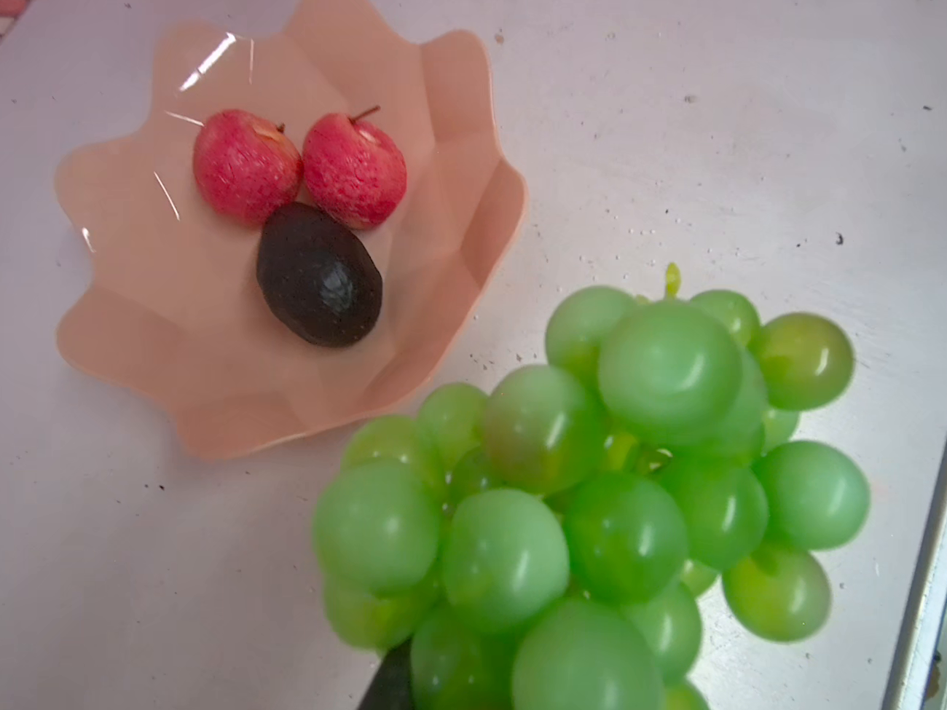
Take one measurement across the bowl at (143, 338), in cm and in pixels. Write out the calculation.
Physical size ≈ 23.7 cm
Edge pixels: (150, 400), (411, 42)
Apparent size = √((411 - 150)² + (400 - 42)²) = 443 px
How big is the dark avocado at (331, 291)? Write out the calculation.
Physical size ≈ 7.7 cm
Edge pixels: (264, 224), (370, 330)
Apparent size = √((370 - 264)² + (330 - 224)²) = 150 px
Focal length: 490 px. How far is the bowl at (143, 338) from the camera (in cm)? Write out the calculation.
Distance from the camera = focal length × physical size / apparent size = 490 × 23.7 / 443 = 26.2 cm
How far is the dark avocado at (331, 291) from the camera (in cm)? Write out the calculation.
Distance from the camera = focal length × physical size / apparent size = 490 × 7.7 / 150 = 25.2 cm
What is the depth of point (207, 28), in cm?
28.9
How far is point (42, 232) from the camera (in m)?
0.344
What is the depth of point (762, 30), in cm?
32.3
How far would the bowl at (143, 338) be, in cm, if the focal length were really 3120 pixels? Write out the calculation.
Distance from the camera = focal length × physical size / apparent size = 3120 × 23.7 / 443 = 166.9 cm
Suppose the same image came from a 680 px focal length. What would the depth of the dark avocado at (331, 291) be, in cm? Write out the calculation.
Distance from the camera = focal length × physical size / apparent size = 680 × 7.7 / 150 = 34.9 cm
